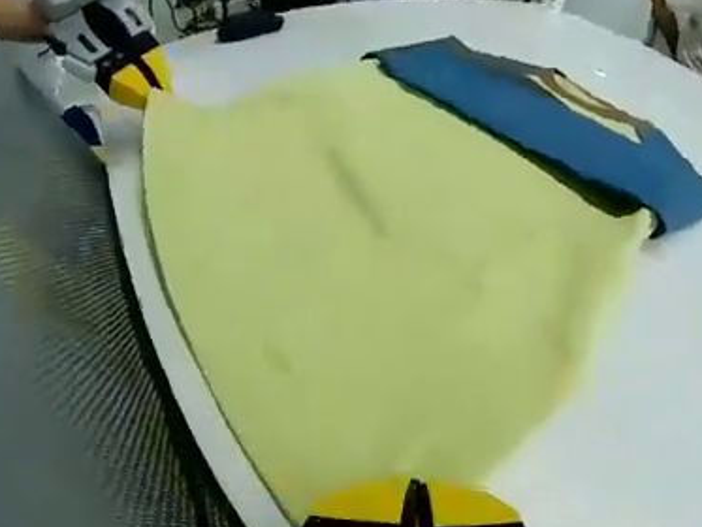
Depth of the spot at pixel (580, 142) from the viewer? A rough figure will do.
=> 26 centimeters
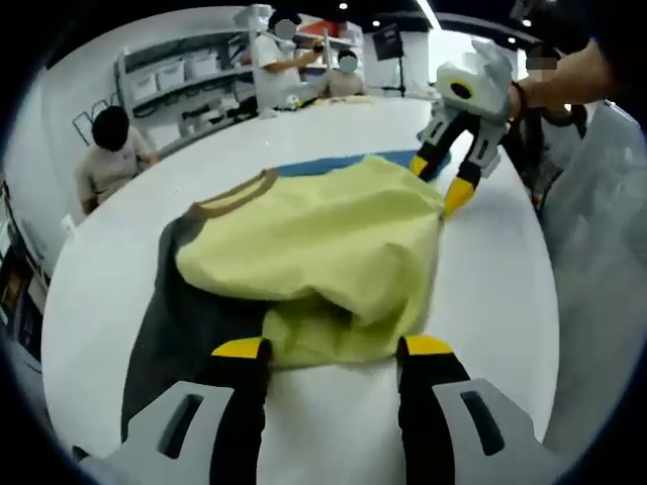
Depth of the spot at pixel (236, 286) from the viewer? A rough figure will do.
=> 12 centimeters
